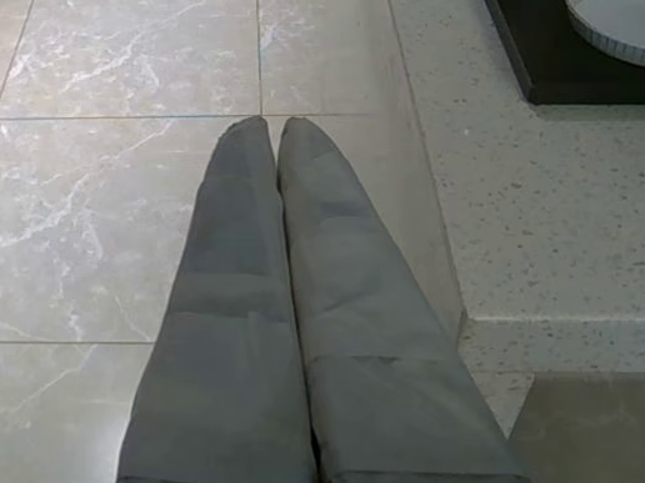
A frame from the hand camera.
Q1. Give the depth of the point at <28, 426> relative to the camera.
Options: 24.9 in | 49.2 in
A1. 49.2 in

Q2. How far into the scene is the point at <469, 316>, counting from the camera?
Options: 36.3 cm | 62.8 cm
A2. 36.3 cm

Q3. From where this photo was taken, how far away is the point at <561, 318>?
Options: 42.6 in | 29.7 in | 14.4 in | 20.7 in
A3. 14.4 in

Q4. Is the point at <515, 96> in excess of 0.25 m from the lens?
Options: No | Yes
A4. Yes

